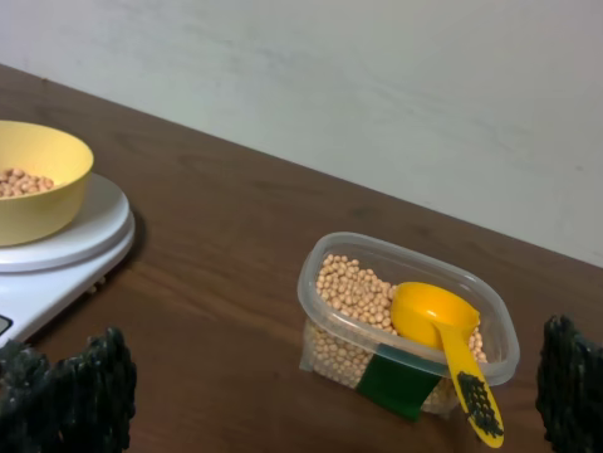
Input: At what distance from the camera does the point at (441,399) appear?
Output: 27.7 centimetres
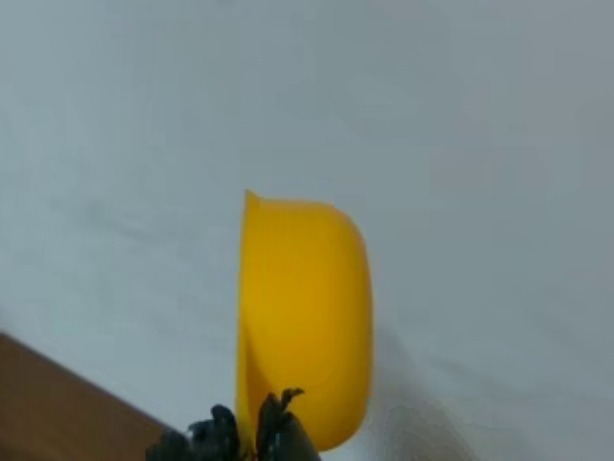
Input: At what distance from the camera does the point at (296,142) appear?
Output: 31.6 centimetres
